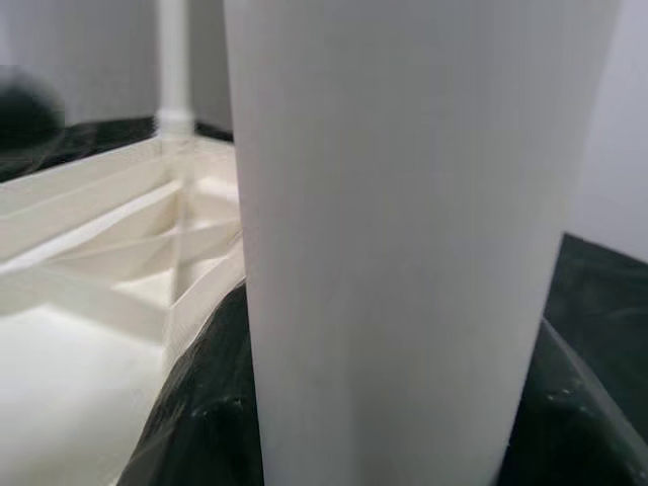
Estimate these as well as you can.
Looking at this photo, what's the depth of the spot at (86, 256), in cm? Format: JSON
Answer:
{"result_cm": 30.2}
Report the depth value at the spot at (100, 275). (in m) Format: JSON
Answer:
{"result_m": 0.285}
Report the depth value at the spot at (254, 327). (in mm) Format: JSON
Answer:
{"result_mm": 60}
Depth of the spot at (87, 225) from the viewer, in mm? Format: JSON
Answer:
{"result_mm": 346}
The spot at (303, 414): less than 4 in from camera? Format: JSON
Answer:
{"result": true}
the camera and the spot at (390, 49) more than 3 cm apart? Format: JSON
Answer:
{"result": true}
